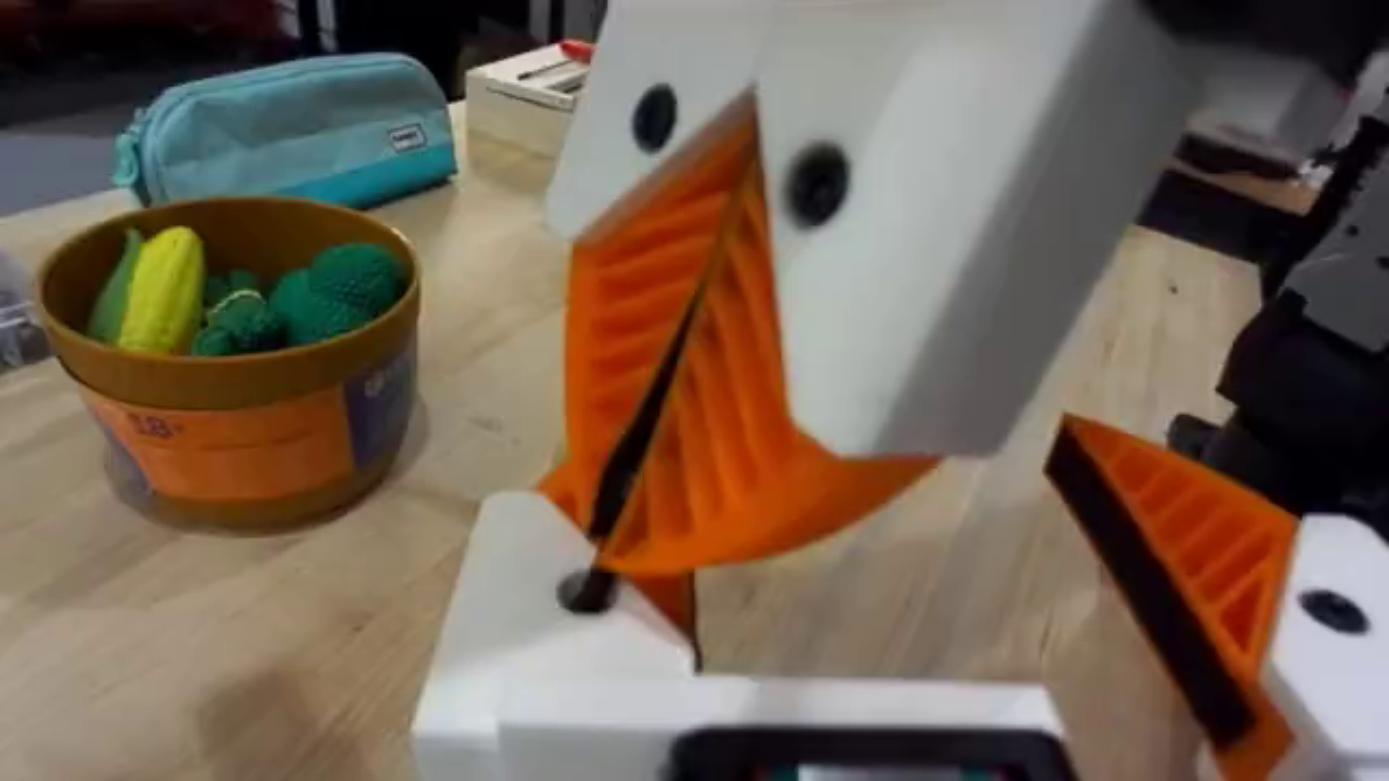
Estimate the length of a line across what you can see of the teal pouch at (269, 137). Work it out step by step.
Physical size: about 22.3 cm
Endpoints: (116, 149), (449, 124)
Apparent size = sqrt((449 - 116)^2 + (149 - 124)^2) = 334 px
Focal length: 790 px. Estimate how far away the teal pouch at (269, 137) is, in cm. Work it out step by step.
Distance from the camera = focal length * physical size / apparent size = 790 * 22.3 / 334 = 52.7 cm
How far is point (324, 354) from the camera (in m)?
0.299
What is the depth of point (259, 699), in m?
0.289
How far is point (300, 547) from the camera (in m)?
0.346
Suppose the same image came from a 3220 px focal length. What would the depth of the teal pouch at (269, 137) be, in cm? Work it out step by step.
Distance from the camera = focal length * physical size / apparent size = 3220 * 22.3 / 334 = 215.0 cm
